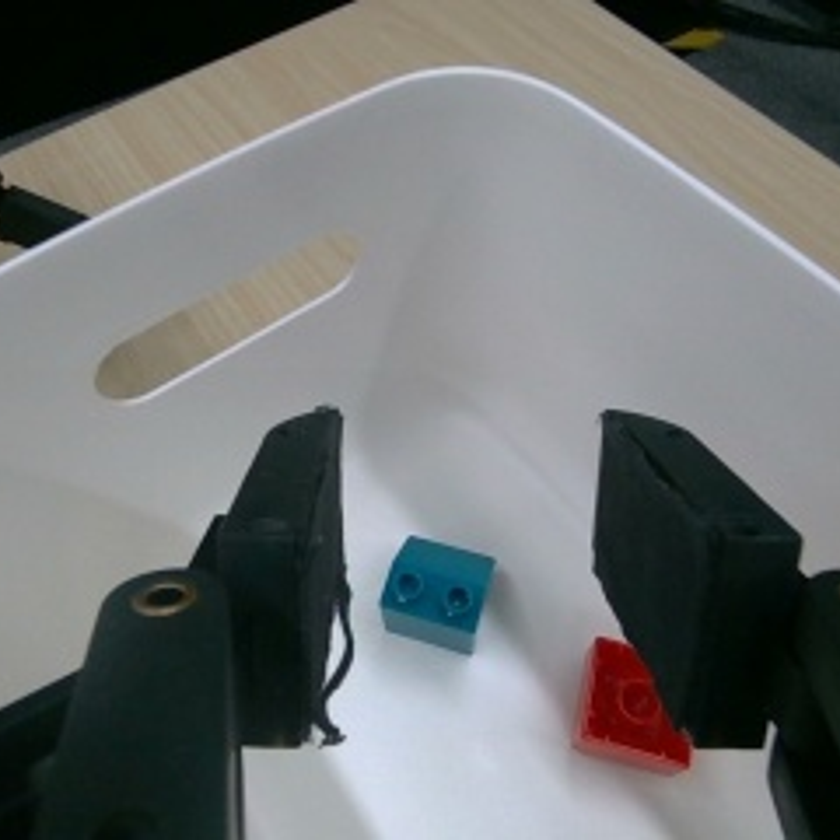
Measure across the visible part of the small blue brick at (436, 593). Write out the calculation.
True size ≈ 3.0 cm
Opposite edges: (389, 580), (480, 606)
Size in the image = sqrt((480 - 389)^2 + (606 - 580)^2) = 95 px
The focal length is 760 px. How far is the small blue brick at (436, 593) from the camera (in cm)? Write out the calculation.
Distance from the camera = focal length * true size / size in the image = 760 * 3.0 / 95 = 24.0 cm
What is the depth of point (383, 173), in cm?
20.6
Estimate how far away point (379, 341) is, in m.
0.265
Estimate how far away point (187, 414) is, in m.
0.230
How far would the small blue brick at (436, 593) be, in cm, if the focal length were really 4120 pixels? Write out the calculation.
Distance from the camera = focal length * true size / size in the image = 4120 * 3.0 / 95 = 130.1 cm
